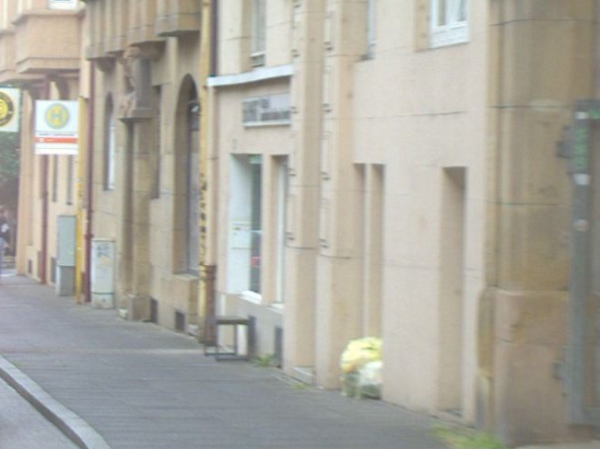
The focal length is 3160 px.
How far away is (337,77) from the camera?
96.6ft

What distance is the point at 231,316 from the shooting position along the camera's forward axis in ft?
123

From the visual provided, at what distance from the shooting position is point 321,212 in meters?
29.6

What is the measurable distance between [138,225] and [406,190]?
24714 millimetres

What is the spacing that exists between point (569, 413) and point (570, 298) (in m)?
0.72

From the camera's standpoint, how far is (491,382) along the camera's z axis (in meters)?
22.6

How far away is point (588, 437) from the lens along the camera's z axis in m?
20.1

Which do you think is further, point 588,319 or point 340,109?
point 340,109

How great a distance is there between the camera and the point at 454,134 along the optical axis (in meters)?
24.0

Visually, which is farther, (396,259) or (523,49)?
(396,259)

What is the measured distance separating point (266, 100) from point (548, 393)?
1540cm

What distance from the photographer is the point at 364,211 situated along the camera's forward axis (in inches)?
1080

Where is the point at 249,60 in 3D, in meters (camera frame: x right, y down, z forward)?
(-0.59, -1.90, 36.78)

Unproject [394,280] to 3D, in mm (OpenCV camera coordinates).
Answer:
(785, 464, 26603)

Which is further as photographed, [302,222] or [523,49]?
[302,222]

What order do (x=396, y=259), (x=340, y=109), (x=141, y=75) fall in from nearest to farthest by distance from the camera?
(x=396, y=259), (x=340, y=109), (x=141, y=75)

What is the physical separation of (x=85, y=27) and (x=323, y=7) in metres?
27.3

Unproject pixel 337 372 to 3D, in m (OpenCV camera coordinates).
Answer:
(0.35, 1.37, 29.48)

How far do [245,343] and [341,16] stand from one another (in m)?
7.79

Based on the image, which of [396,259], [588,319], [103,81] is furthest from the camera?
[103,81]

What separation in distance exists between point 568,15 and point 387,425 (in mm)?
5206

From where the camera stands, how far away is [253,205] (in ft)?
119

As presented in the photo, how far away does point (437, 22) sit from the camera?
24772 mm
